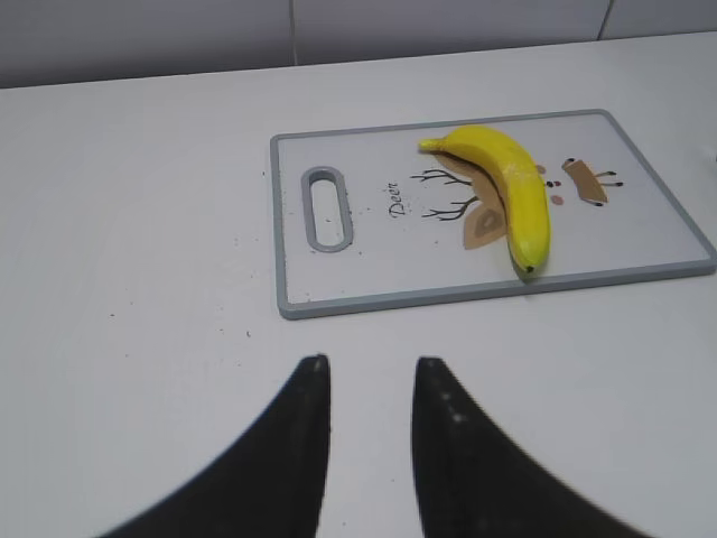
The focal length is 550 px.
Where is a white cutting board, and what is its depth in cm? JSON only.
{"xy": [404, 260], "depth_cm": 44.1}
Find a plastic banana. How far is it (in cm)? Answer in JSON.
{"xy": [478, 145], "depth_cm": 49.5}
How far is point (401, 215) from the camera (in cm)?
47.5
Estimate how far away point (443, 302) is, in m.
0.42
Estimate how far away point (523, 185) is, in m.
0.46
